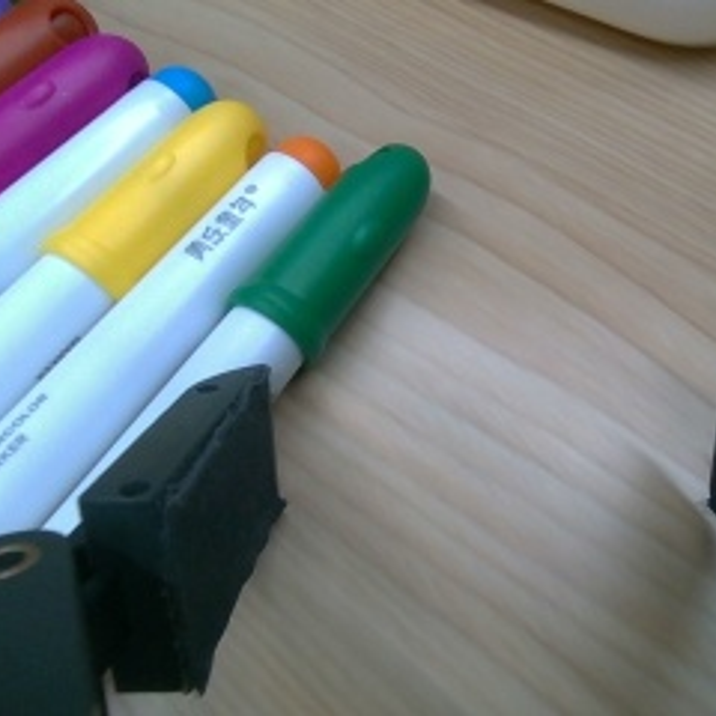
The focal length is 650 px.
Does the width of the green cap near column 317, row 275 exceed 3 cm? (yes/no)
No
